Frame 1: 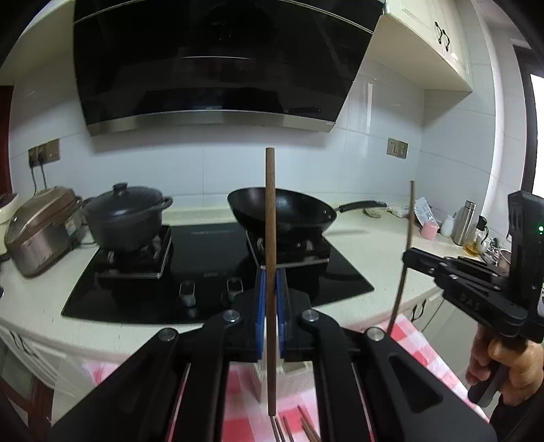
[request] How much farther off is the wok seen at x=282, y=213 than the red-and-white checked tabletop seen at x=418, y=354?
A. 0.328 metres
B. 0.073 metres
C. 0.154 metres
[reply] A. 0.328 metres
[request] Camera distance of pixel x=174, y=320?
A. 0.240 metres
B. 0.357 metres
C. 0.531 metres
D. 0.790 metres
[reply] B. 0.357 metres
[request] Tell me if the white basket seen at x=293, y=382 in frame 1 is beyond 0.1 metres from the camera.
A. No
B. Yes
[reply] B. Yes
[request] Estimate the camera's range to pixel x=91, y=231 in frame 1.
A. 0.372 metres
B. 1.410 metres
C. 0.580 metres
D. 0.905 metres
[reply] A. 0.372 metres
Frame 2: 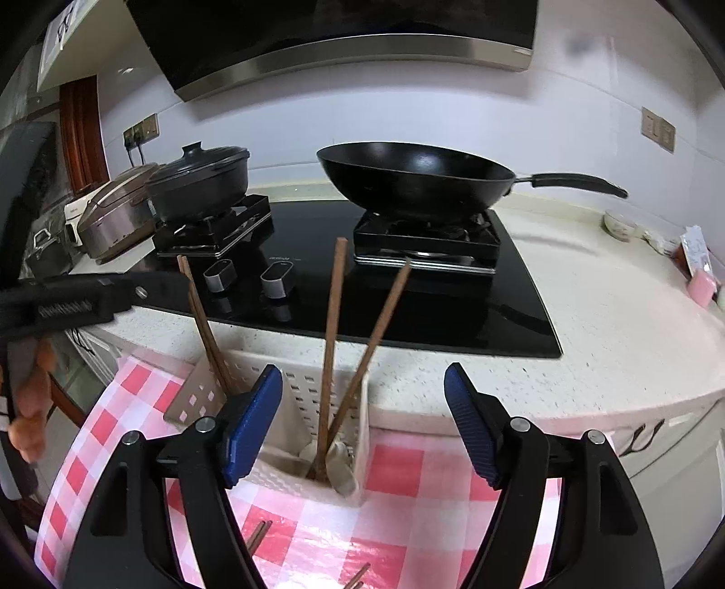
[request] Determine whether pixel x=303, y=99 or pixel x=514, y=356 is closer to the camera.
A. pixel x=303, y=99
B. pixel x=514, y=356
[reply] B. pixel x=514, y=356
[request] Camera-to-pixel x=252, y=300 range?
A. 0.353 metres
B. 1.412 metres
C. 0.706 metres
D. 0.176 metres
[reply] A. 0.353 metres
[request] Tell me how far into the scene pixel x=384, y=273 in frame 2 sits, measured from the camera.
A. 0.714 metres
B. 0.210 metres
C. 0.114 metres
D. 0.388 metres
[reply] D. 0.388 metres
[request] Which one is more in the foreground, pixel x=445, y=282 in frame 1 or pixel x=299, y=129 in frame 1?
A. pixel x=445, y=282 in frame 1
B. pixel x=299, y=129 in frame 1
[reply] A. pixel x=445, y=282 in frame 1
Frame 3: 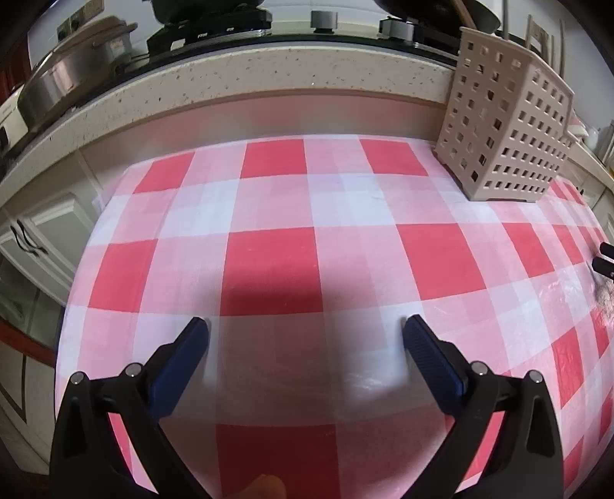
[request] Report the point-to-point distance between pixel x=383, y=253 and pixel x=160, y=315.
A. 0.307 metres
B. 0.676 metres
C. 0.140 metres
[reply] C. 0.140 metres
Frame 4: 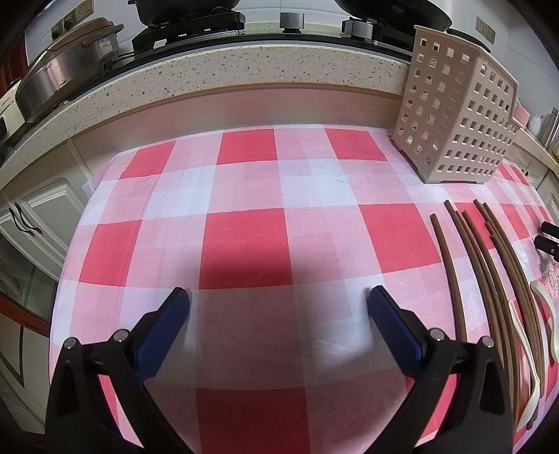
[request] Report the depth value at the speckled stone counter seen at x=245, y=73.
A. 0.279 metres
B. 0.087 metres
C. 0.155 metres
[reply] C. 0.155 metres
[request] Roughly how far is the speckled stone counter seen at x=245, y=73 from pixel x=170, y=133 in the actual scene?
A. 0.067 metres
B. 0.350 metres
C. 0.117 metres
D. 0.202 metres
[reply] C. 0.117 metres
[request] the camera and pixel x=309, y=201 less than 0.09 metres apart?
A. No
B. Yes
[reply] A. No
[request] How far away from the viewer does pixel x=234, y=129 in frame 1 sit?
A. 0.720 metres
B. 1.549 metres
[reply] A. 0.720 metres
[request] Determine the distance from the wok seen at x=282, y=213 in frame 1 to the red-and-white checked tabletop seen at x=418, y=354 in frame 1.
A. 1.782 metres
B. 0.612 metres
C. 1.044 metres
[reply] B. 0.612 metres
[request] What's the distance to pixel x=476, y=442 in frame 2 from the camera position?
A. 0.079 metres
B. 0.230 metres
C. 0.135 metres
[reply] A. 0.079 metres
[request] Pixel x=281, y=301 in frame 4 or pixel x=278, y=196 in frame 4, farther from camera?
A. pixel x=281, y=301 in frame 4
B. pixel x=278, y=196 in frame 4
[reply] B. pixel x=278, y=196 in frame 4
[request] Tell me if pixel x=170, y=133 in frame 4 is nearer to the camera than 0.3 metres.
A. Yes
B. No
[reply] A. Yes
